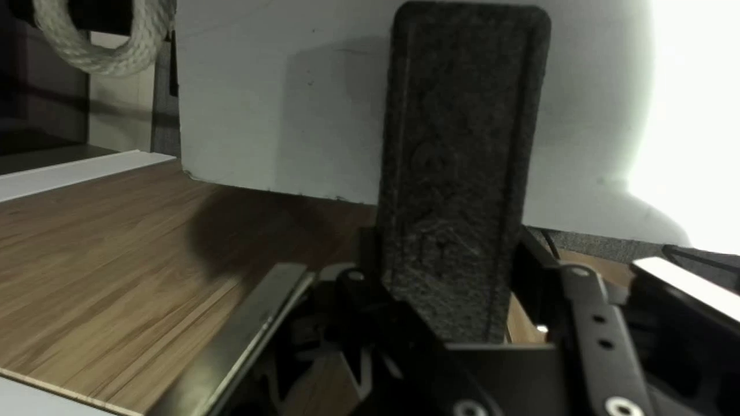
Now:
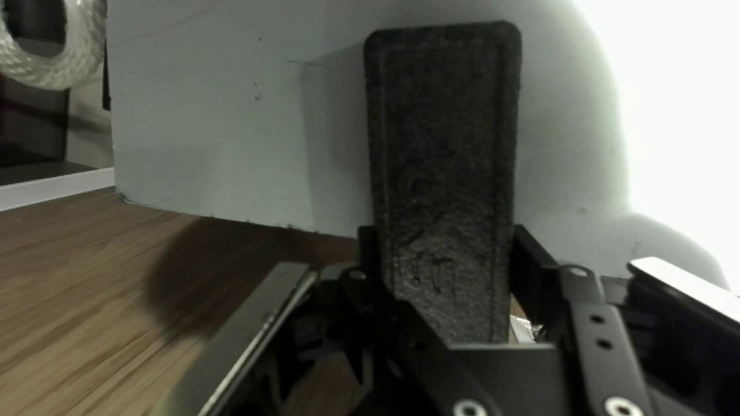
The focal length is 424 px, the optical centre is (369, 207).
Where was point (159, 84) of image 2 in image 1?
[222, 73]
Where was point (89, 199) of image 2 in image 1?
[116, 181]
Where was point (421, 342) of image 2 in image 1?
on the gripper
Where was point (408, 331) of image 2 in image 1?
on the gripper
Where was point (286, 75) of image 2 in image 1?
[336, 63]
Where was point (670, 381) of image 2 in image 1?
on the gripper
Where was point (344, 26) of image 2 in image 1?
[389, 19]
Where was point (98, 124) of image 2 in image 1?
[119, 108]
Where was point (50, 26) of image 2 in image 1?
[110, 19]
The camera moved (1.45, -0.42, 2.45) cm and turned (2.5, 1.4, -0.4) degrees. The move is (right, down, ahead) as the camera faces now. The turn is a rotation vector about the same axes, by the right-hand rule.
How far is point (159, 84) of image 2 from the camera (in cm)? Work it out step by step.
Match in image 1: (222, 73)
Lens distortion: small
Corrected for the turn = (222, 73) rotated by (-2.5, -1.4, 0.4) degrees = (213, 91)
Parallax in x = 213 - 159 = 54 px
Pixels from centre = 213 - 369 = -156 px
Depth = (focal length * move right - pixels from centre * move ahead) / parallax = (424 * 1.45 - (-156) * 2.45) / 54 = (614.8 - (-382.2)) / 54 = 997 / 54 = 18.5 cm
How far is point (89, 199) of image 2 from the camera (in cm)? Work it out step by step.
Match in image 1: (116, 181)
Lens distortion: small
Corrected for the turn = (116, 181) rotated by (-2.5, -1.4, 0.4) degrees = (102, 197)
Parallax in x = 102 - 89 = 13 px
Pixels from centre = 102 - 369 = -267 px
Depth = (focal length * move right - pixels from centre * move ahead) / parallax = (424 * 1.45 - (-267) * 2.45) / 13 = (614.8 - (-654.15)) / 13 = 1268.95 / 13 = 97.6 cm
